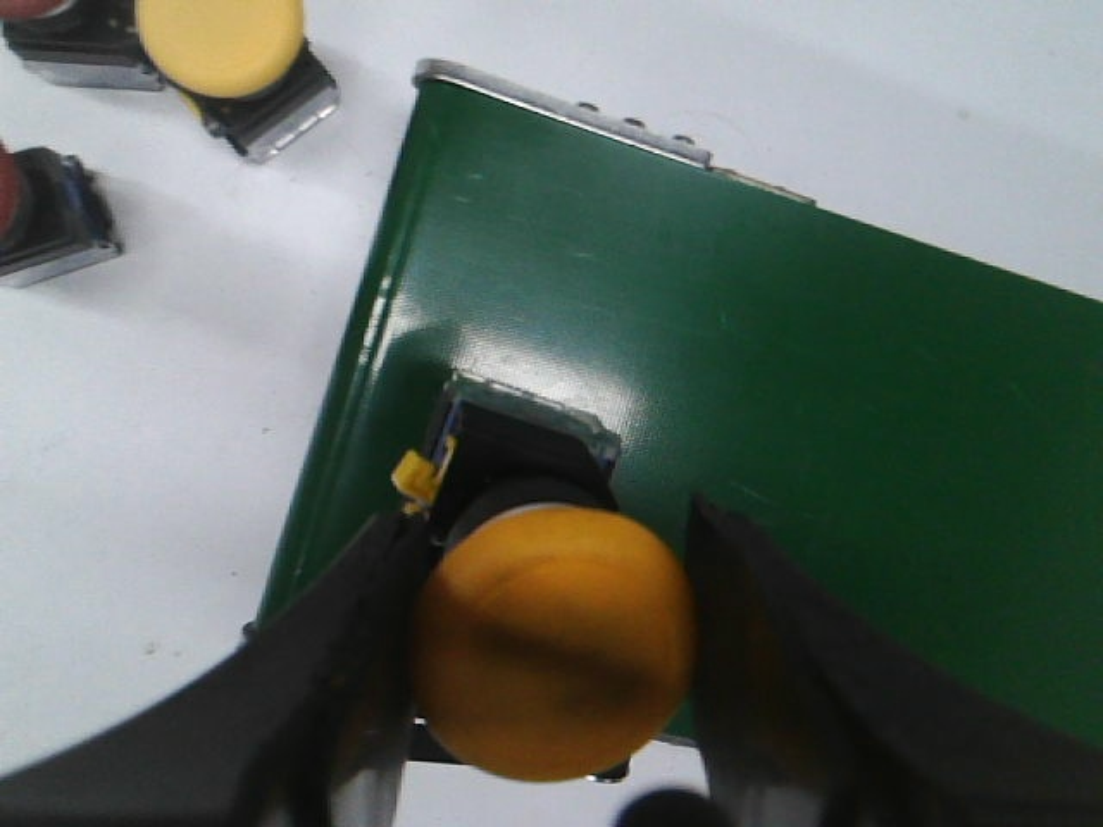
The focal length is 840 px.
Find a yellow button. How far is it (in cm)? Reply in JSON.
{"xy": [219, 47], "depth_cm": 20.4}
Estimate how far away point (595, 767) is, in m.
0.110
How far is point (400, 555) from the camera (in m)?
0.109
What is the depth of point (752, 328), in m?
0.232
